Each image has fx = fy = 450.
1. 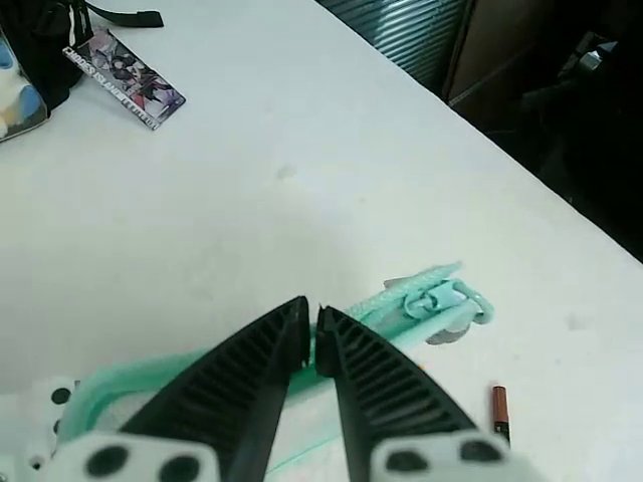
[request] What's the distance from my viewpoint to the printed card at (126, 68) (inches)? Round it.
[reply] 16 inches
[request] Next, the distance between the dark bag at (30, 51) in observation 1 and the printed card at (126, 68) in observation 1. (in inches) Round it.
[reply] 3 inches
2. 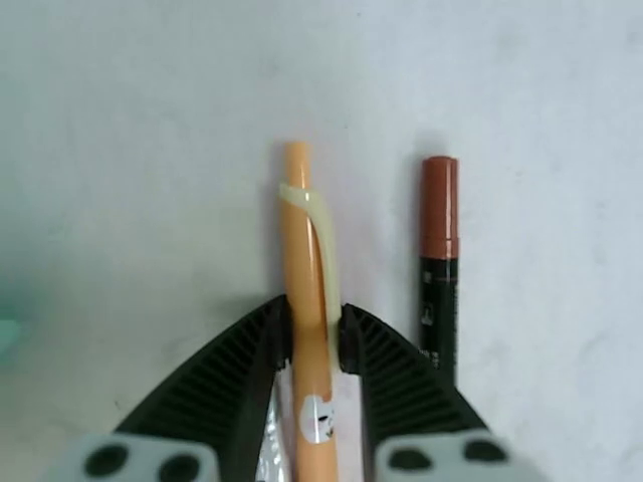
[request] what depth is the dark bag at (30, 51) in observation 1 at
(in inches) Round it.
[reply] 14 inches
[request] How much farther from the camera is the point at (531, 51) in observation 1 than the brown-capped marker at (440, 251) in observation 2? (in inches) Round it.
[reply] 45 inches
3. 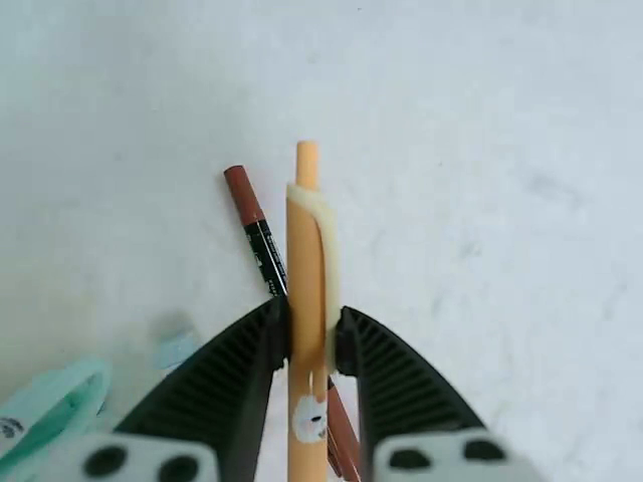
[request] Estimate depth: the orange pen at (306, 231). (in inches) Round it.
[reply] 5 inches
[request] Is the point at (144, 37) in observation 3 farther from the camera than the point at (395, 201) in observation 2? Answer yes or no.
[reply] yes
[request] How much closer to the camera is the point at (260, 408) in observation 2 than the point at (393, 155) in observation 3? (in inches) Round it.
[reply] 4 inches
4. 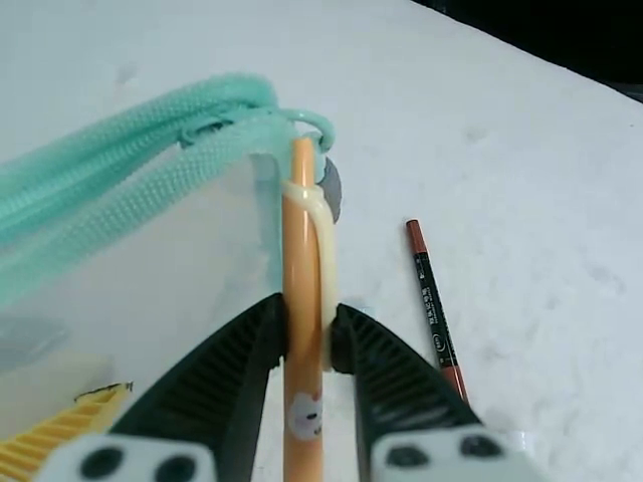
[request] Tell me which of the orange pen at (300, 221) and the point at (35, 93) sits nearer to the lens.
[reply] the orange pen at (300, 221)
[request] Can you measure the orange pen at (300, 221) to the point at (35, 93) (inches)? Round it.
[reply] 14 inches
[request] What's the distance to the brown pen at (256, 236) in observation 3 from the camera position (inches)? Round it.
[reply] 8 inches
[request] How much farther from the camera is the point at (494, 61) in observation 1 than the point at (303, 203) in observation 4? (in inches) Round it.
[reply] 42 inches
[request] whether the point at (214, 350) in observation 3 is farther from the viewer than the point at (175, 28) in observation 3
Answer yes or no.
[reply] no
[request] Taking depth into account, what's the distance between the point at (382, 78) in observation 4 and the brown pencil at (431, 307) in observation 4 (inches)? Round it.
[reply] 8 inches
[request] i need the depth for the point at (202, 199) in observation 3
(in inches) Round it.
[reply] 8 inches
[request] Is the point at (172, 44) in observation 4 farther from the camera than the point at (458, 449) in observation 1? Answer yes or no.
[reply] yes
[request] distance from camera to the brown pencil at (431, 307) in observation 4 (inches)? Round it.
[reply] 12 inches
